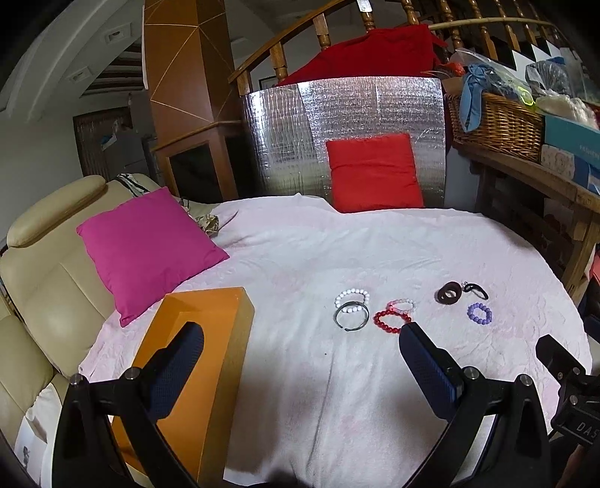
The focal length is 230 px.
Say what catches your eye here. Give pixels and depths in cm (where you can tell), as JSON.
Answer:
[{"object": "orange box", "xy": [209, 369], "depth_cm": 34.8}, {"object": "red bracelet", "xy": [390, 324]}, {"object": "pink cushion", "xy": [146, 244], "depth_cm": 55.7}, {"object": "cream sofa", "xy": [41, 270]}]

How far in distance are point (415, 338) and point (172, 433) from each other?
0.389 metres

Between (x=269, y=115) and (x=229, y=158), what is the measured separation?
1.005ft

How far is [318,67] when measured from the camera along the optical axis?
2.733 ft

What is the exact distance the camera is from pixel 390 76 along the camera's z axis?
76.4 centimetres

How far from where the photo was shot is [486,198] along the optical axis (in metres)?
0.922

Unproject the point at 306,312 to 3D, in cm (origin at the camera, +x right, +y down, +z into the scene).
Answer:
(1.3, 10.5, 43.9)

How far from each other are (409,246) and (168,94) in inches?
49.73

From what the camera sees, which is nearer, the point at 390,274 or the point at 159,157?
the point at 390,274

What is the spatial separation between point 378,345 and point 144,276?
1.912 feet

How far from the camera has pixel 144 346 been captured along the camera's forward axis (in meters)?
0.343

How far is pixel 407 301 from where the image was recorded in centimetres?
40.6

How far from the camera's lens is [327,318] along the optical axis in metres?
0.418

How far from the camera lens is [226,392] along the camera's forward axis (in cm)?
27.9

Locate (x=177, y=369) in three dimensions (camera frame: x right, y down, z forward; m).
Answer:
(-0.050, 0.045, 0.078)

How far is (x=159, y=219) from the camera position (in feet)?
2.032

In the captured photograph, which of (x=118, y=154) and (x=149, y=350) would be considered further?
(x=118, y=154)

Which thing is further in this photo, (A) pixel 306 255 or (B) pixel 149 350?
(A) pixel 306 255
